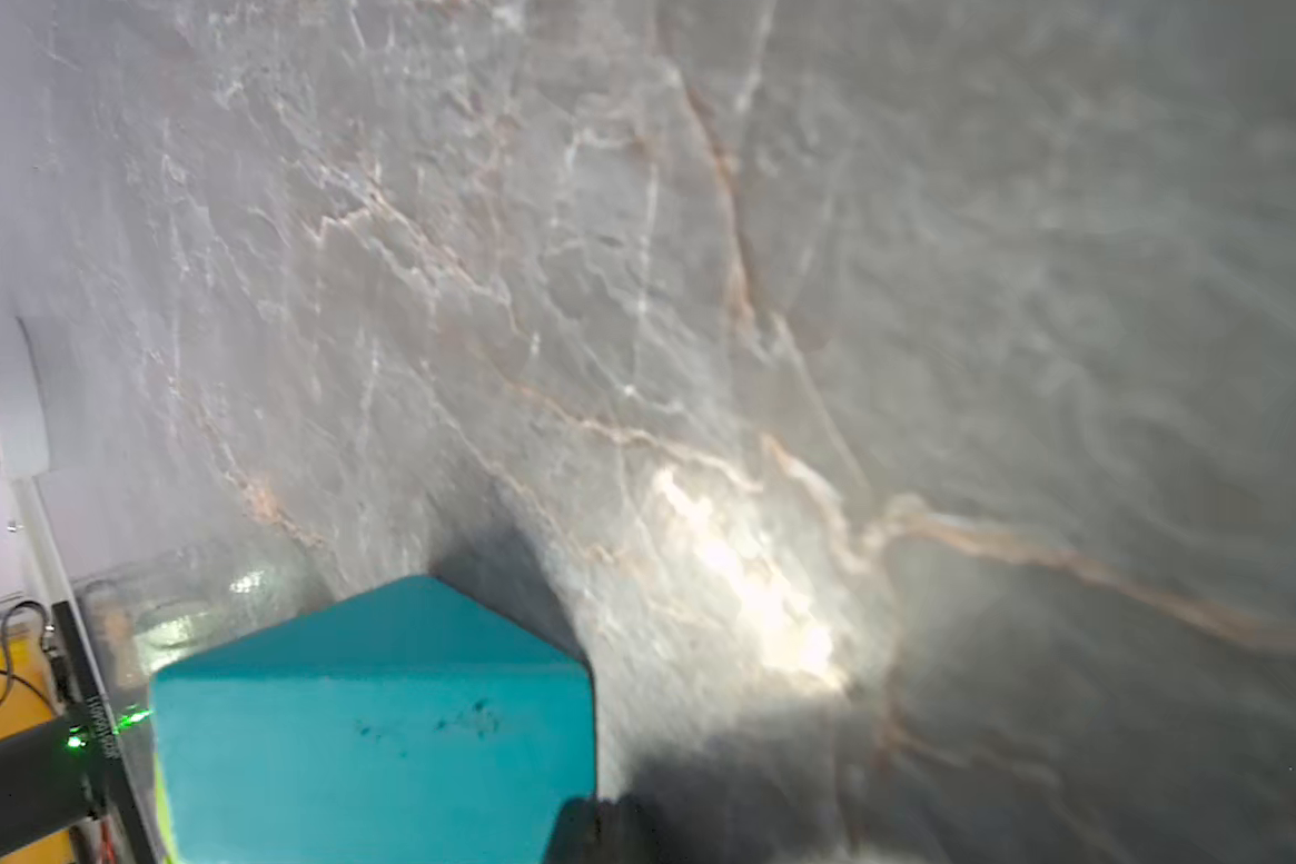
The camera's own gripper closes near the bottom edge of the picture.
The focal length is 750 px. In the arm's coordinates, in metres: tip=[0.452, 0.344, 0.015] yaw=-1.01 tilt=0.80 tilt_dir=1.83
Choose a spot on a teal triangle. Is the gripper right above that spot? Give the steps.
Teal triangle: pixel (373, 757)
Where the gripper would land: (620, 828)
Gap right in the image: about -0.020 m
Gap up in the image: about 0.011 m
Image right, in the arm's axes = (cos(yaw), sin(yaw)) = (cos(-1.01), sin(-1.01)) = (0.532, -0.847)
Image up, in the arm's axes = (-sin(yaw), cos(yaw)) = (0.847, 0.532)
Move = gap right * image right + gap up * image up = -0.020 * (0.532, -0.847) + 0.011 * (0.847, 0.532) = (-0.001, 0.023) m
Target = tip + move = (0.452, 0.344) + (-0.001, 0.023) = (0.451, 0.367) m
Length of the move = sqrt((-0.001)^2 + 0.023^2) = 0.023 m
Lined up (within 0.02 m)? 0.023 >= 0.02, so no
